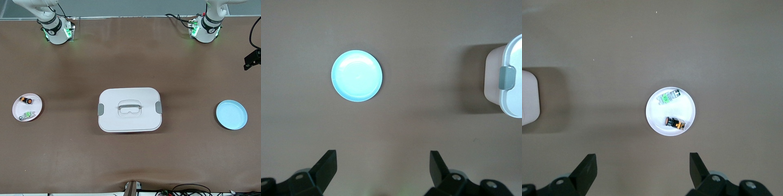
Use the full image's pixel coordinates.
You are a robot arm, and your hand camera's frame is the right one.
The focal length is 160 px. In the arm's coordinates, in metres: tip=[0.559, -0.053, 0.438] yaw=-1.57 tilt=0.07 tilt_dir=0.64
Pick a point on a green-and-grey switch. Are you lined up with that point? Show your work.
Green-and-grey switch: at (668, 98)
Going straight down, the gripper lands at: (654, 107)
Gap right in the picture ≈ 0.054 m
Gap up in the picture ≈ 0.037 m
Picture right, in the arm's axes = (cos(yaw), sin(yaw)) = (cos(-1.57), sin(-1.57)) = (0.001, -1.000)
Picture up, in the arm's axes = (-sin(yaw), cos(yaw)) = (1.000, 0.001)
Move = gap right · picture right + gap up · picture up = 0.054 · (0.001, -1.000) + 0.037 · (1.000, 0.001) = (0.037, -0.054) m
Target = tip + move = (0.559, -0.053) + (0.037, -0.054) = (0.596, -0.107) m
Length of the move = √(0.037² + (-0.054)²) = 0.065 m
Lined up (within 0.02 m)? 0.065 ≥ 0.02, so no
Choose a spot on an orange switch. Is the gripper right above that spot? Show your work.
Orange switch: at (675, 123)
Going straight down, the gripper lands at: (654, 107)
Gap right in the picture ≈ 0.080 m
Gap up in the picture ≈ -0.055 m
Picture right, in the arm's axes = (cos(yaw), sin(yaw)) = (cos(-1.57), sin(-1.57)) = (0.001, -1.000)
Picture up, in the arm's axes = (-sin(yaw), cos(yaw)) = (1.000, 0.001)
Move = gap right · picture right + gap up · picture up = 0.080 · (0.001, -1.000) + (-0.055) · (1.000, 0.001) = (-0.055, -0.080) m
Target = tip + move = (0.559, -0.053) + (-0.055, -0.080) = (0.504, -0.133) m
Length of the move = √((-0.055)² + (-0.080)²) = 0.097 m
Lined up (within 0.02 m)? 0.097 ≥ 0.02, so no
